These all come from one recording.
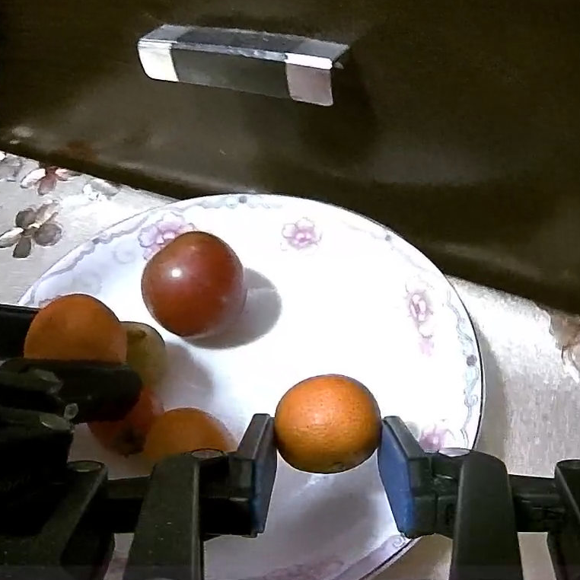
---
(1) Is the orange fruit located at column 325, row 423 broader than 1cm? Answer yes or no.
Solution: yes
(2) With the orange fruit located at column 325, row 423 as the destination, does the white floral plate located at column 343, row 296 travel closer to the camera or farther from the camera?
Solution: closer
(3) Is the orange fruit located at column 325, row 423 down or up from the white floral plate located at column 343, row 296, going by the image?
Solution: down
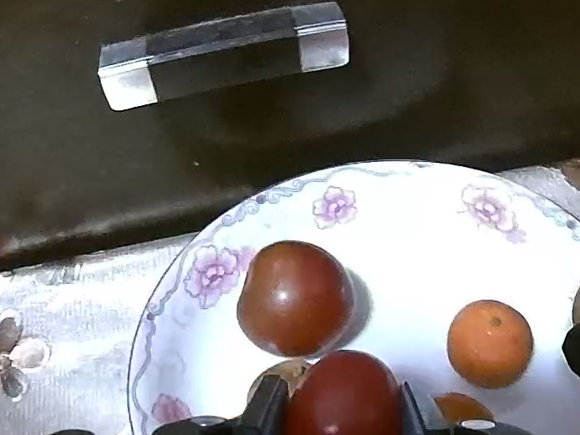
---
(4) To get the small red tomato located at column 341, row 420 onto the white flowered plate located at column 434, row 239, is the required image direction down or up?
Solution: up
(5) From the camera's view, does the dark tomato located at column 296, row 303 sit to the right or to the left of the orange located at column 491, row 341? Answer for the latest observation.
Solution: left
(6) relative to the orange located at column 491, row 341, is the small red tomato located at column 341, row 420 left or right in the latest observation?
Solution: left
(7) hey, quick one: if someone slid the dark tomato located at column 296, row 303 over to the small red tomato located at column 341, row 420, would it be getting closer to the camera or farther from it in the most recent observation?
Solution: closer
